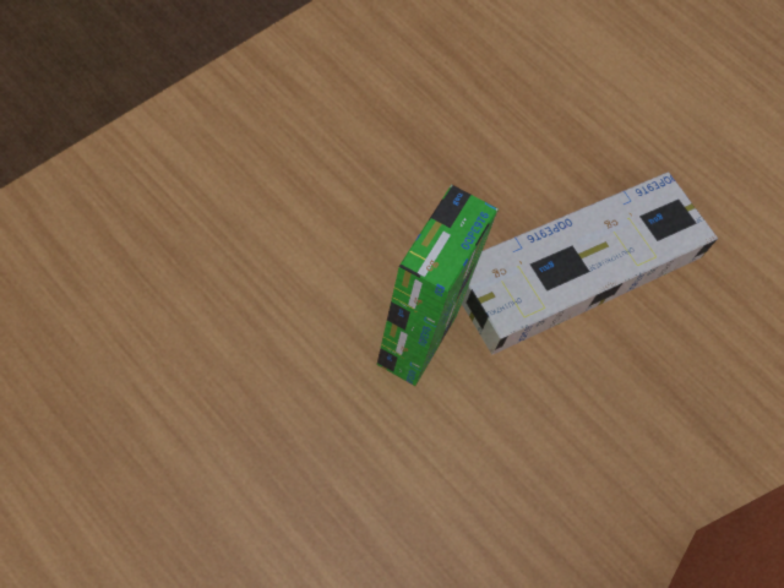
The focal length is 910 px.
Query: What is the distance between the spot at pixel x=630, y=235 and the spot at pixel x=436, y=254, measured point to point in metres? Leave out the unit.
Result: 0.18
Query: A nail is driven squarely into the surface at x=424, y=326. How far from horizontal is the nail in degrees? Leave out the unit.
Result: 0
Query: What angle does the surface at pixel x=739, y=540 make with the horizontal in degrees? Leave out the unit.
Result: 90
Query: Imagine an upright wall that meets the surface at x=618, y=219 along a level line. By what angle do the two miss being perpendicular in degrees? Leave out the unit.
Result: 0
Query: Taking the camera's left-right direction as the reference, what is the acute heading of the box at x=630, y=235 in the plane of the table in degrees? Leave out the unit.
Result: 28
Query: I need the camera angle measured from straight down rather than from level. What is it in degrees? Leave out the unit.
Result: 27
